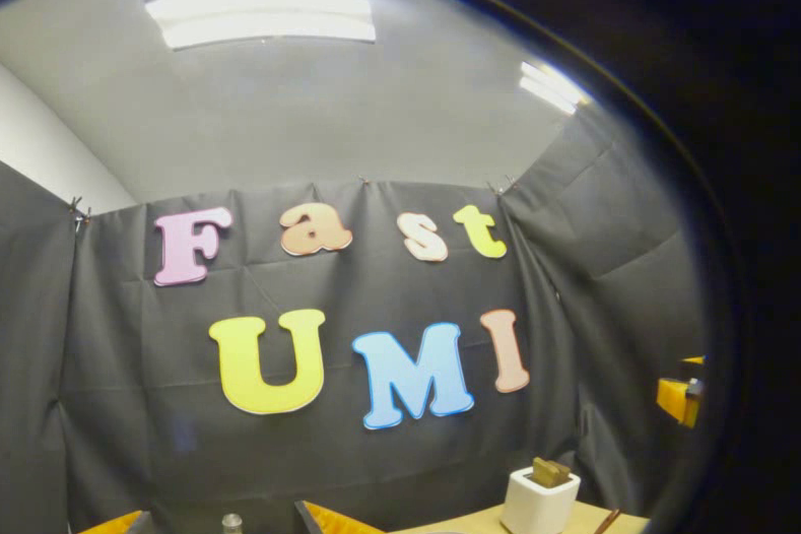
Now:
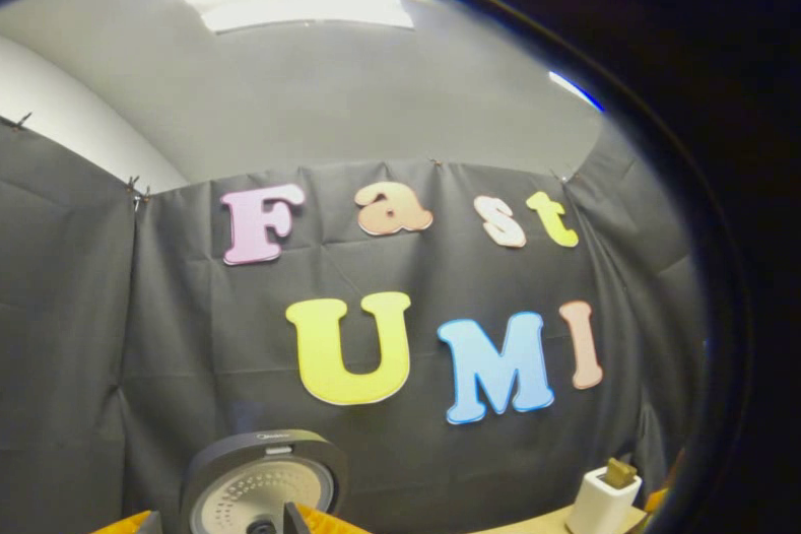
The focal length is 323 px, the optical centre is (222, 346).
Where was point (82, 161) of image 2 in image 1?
[28, 183]
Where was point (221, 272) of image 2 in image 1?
[152, 293]
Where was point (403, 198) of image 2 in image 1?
[326, 219]
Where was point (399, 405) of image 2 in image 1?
[317, 413]
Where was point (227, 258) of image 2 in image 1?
[157, 279]
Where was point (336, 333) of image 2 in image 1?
[255, 348]
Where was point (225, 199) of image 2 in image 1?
[159, 222]
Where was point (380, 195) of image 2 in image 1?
[304, 216]
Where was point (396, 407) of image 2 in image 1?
[314, 415]
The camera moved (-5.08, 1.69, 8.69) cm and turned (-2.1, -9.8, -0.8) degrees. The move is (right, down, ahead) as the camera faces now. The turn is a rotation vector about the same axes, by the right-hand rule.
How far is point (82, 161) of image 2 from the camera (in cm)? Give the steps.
Match in image 1: (28, 183)
Lens distortion: too large to triangulate
Estimated depth ≈ 93.7 cm
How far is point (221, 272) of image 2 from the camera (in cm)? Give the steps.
Match in image 1: (152, 293)
Lens distortion: too large to triangulate
Estimated depth ≈ 101.9 cm
